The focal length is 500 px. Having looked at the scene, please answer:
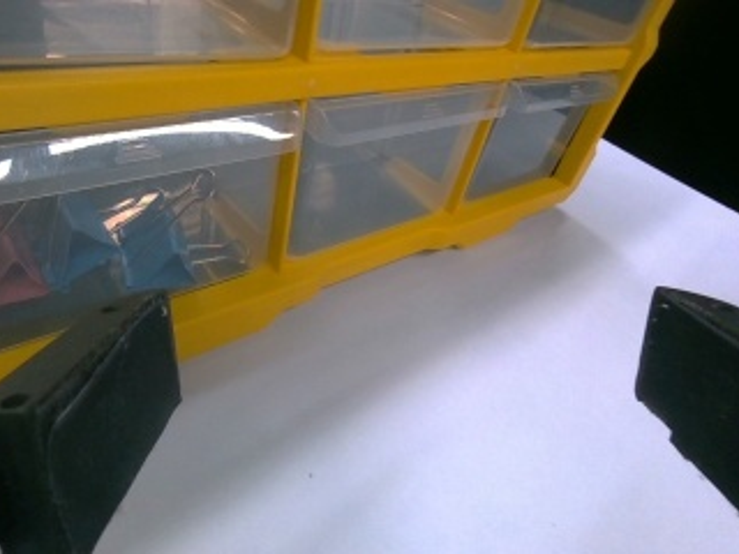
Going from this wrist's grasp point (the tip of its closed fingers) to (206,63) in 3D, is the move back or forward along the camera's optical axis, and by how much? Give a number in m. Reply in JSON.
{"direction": "forward", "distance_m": 0.035}

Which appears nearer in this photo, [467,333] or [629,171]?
[467,333]

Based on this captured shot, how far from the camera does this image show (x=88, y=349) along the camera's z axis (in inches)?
2.74

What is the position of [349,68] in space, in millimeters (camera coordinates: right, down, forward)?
(-7, -75, 180)

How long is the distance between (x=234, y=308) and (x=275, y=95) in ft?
0.292

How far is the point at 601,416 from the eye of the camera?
24.2cm

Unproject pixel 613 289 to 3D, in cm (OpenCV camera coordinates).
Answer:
(15.6, 0.8, 32.5)

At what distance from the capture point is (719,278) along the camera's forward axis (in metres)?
0.366

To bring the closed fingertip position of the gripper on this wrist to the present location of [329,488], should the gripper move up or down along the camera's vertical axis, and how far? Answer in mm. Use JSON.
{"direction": "down", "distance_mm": 70}

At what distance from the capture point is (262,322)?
0.748 ft

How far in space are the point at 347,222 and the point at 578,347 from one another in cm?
14.4

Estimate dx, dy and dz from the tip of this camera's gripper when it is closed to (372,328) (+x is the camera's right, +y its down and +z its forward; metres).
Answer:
(-0.005, 0.018, 0.135)

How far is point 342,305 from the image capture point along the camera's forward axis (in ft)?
0.840

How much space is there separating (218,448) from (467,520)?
3.81 inches

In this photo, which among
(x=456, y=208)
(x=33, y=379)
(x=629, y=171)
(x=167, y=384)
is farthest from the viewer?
(x=629, y=171)

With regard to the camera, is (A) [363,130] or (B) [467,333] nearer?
(A) [363,130]

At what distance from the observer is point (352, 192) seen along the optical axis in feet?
0.779

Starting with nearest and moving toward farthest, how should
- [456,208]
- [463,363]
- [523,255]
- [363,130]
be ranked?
[363,130] < [463,363] < [456,208] < [523,255]

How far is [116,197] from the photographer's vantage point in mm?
162

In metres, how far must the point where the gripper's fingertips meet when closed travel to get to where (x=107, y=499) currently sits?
0.067

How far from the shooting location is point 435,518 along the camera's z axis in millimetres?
185

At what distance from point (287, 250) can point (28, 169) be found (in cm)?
11.2

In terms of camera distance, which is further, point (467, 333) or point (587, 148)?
point (587, 148)

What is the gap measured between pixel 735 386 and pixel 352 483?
5.59 inches

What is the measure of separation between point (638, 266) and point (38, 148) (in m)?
0.357

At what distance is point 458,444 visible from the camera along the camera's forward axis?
211mm

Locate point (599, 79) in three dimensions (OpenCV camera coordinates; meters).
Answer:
(0.139, -0.120, 0.305)
